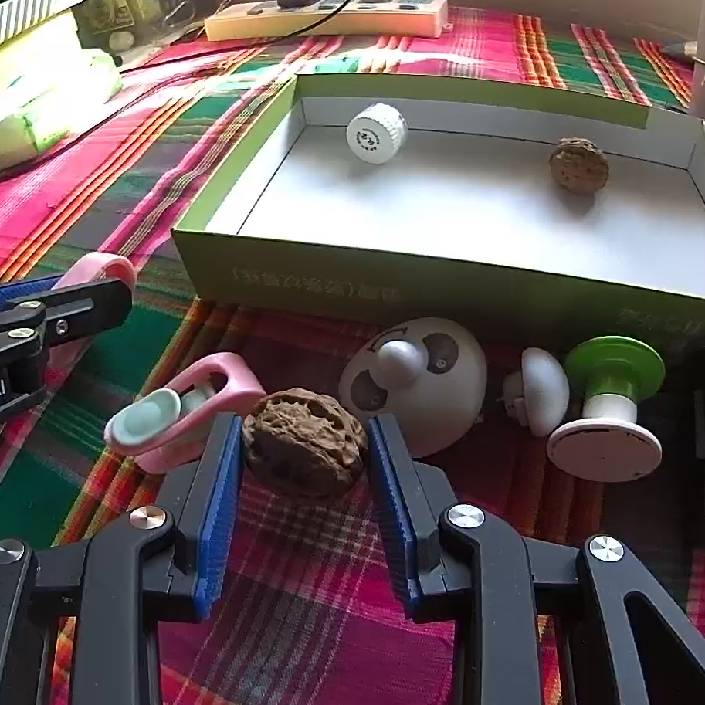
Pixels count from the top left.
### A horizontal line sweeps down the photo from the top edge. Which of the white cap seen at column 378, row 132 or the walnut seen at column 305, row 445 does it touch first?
the white cap

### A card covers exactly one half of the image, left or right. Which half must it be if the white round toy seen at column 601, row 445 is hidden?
right

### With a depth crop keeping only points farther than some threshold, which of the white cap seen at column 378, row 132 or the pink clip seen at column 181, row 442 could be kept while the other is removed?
the white cap

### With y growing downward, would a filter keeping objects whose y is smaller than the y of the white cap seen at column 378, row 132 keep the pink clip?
no

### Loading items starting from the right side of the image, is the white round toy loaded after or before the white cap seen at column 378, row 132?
before

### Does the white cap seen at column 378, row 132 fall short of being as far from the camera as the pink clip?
no

